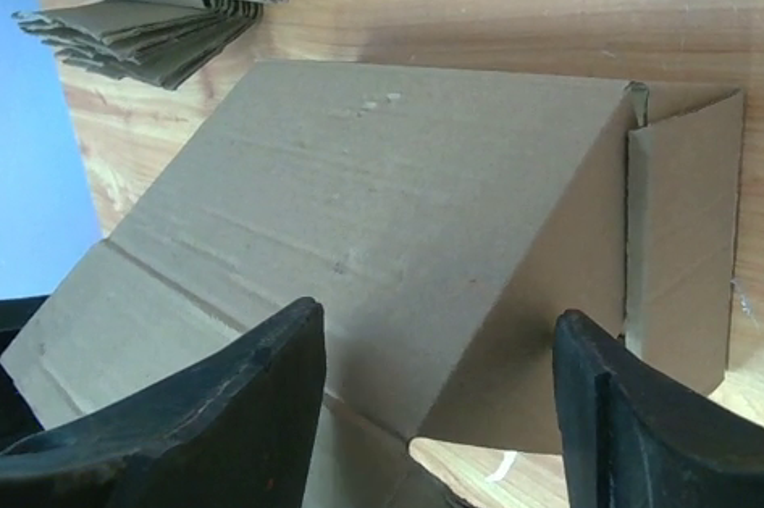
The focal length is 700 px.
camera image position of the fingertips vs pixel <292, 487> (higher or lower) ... higher
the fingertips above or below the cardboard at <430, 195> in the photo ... below
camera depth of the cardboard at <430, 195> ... 6.6 inches
